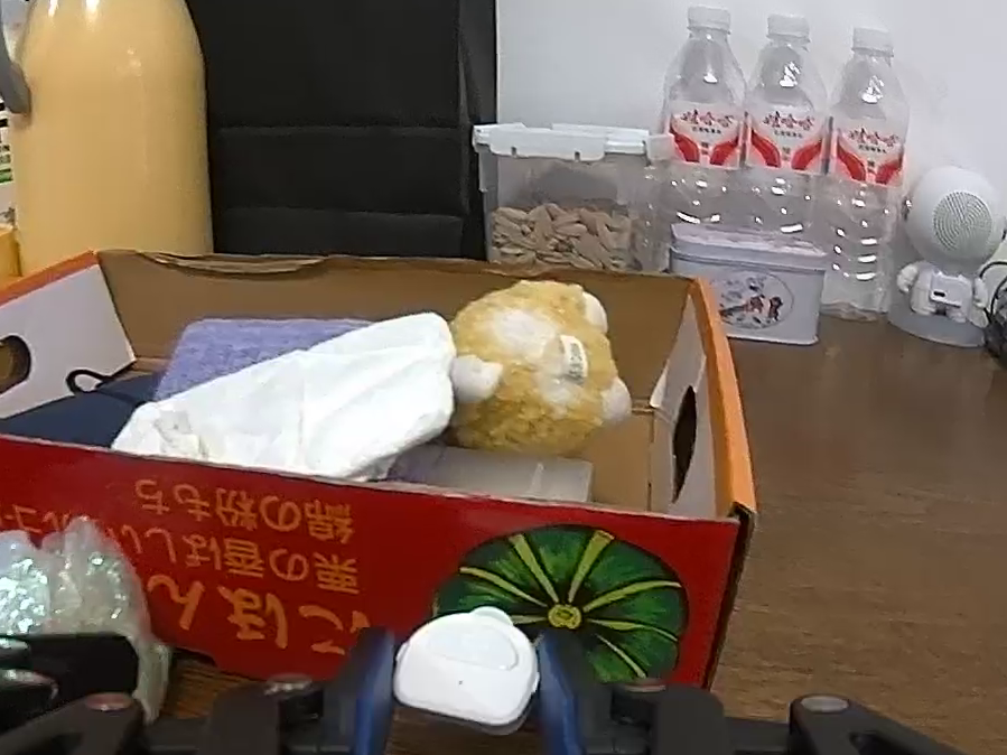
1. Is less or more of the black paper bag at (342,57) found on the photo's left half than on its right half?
more
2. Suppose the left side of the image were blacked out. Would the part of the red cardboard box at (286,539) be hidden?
yes
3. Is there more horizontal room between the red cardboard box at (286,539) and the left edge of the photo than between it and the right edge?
no
